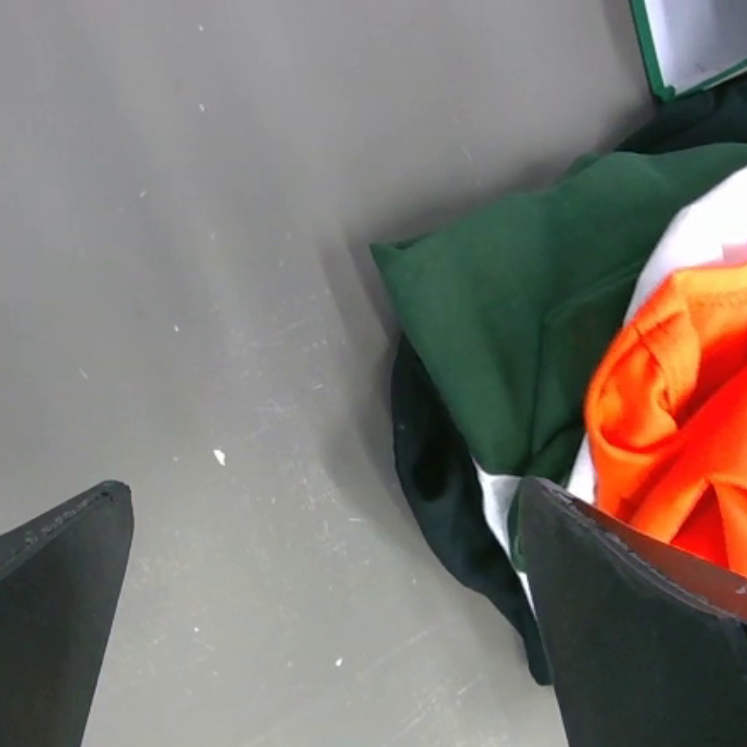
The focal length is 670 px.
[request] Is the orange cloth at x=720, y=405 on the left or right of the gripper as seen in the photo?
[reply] The orange cloth at x=720, y=405 lies to the gripper's right.
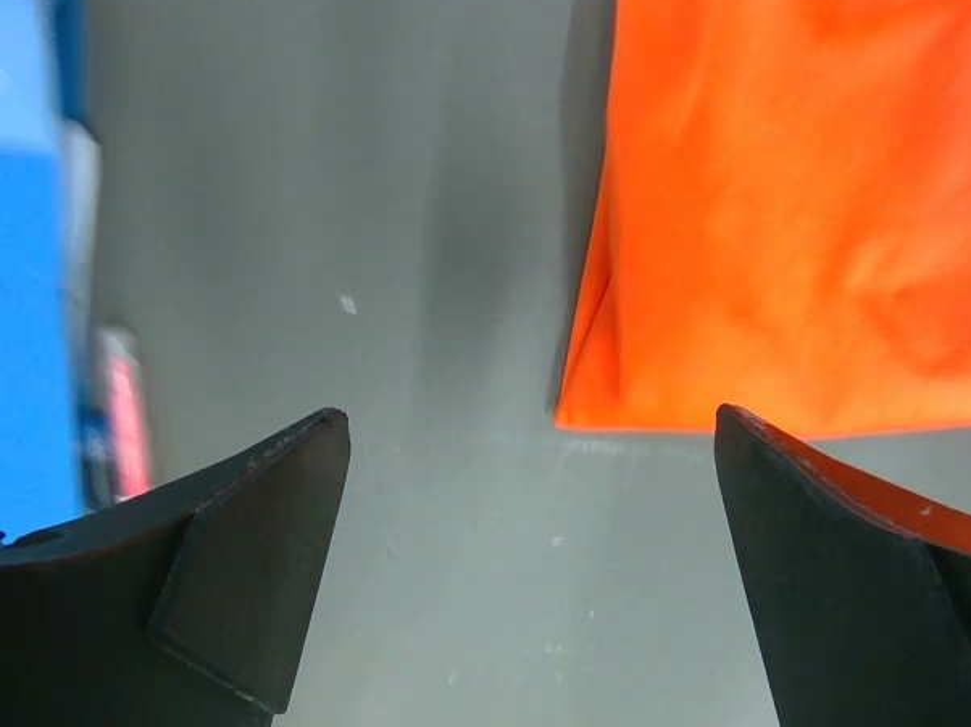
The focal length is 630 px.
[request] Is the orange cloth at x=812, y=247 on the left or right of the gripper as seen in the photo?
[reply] The orange cloth at x=812, y=247 lies to the gripper's right.
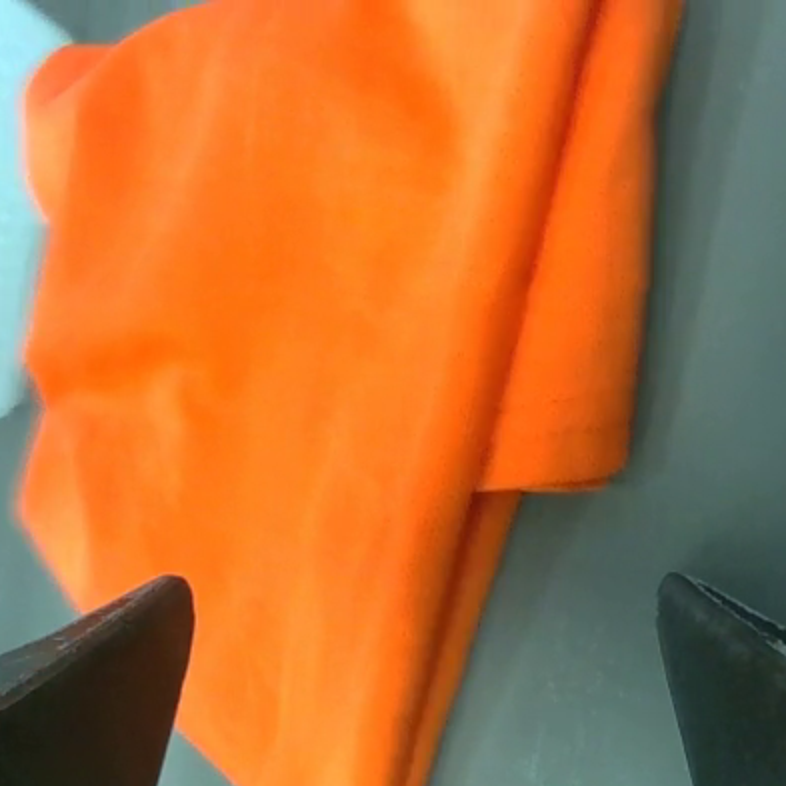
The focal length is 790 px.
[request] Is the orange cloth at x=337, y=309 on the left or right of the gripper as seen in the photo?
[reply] The orange cloth at x=337, y=309 lies to the gripper's left.
